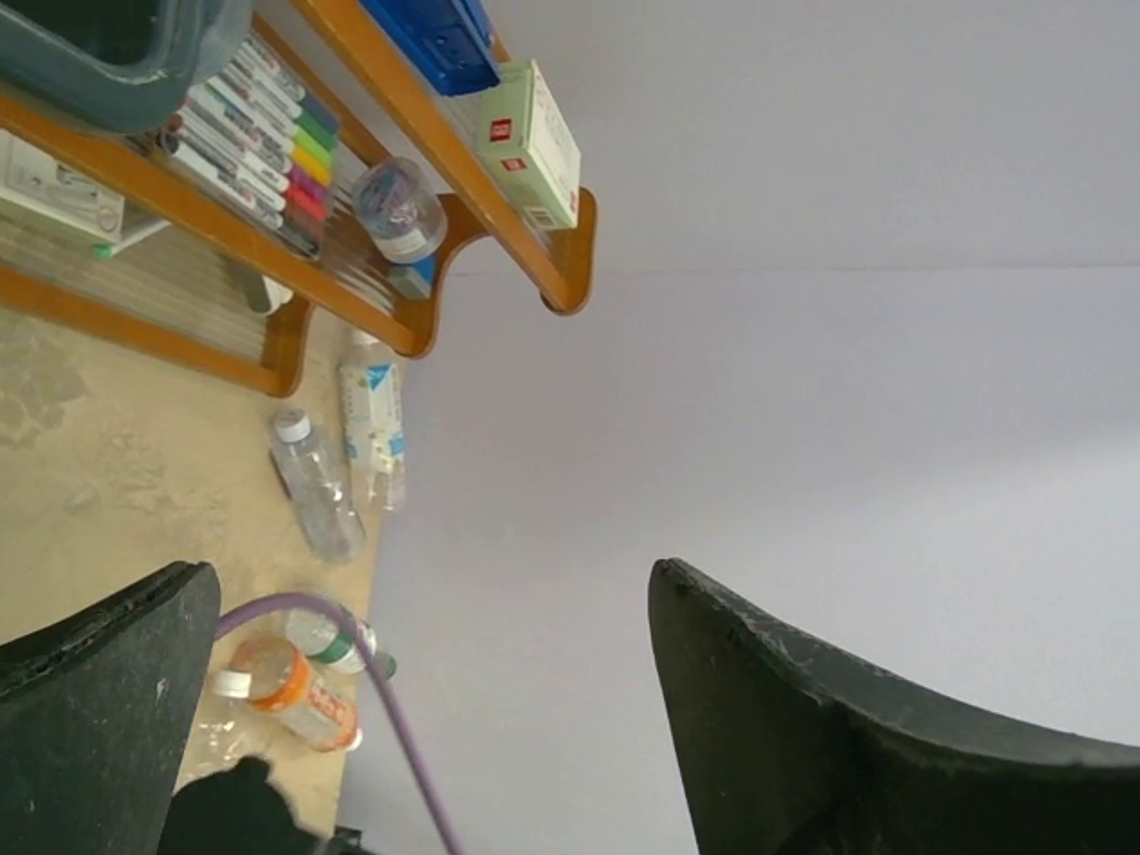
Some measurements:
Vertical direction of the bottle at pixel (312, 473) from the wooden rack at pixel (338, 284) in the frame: down
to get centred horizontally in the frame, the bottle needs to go right.
